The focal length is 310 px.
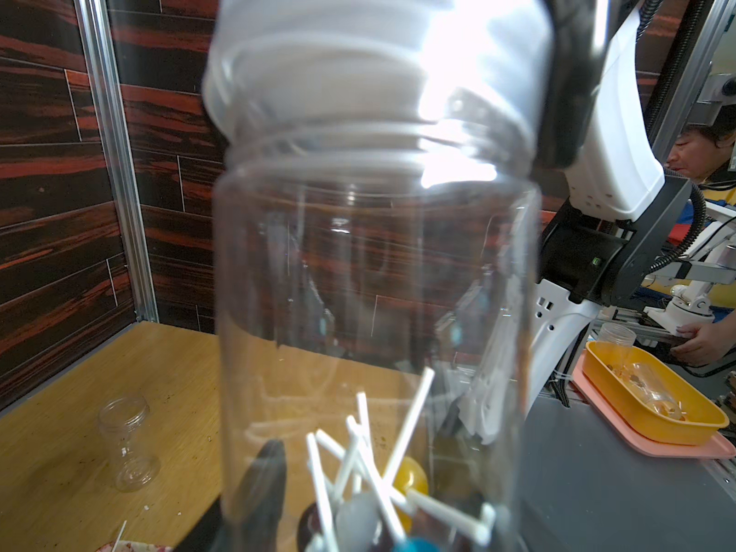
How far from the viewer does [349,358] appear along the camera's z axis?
0.307 feet

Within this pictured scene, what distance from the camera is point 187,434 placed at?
0.500 metres

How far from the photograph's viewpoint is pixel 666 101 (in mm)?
525

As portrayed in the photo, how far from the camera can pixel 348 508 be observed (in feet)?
0.225

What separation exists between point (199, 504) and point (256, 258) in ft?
1.549

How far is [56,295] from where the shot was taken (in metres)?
0.572

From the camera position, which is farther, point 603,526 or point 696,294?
point 696,294

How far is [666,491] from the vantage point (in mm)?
519

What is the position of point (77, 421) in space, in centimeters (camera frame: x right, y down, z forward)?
(-47.7, 22.3, 49.4)

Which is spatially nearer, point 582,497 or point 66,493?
point 66,493

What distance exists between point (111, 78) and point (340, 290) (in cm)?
80.2

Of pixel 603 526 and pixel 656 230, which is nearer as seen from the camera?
pixel 656 230

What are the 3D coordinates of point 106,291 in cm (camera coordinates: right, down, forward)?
(-58.5, 3.4, 67.7)

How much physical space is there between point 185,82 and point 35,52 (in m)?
0.217

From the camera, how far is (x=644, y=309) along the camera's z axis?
103.7 centimetres

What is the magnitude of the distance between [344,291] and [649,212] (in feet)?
1.149

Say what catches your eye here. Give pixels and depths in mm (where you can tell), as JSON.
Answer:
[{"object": "jar", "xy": [377, 286], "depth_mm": 89}, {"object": "candies", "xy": [408, 473]}]

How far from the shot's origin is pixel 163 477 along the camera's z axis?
0.436 metres
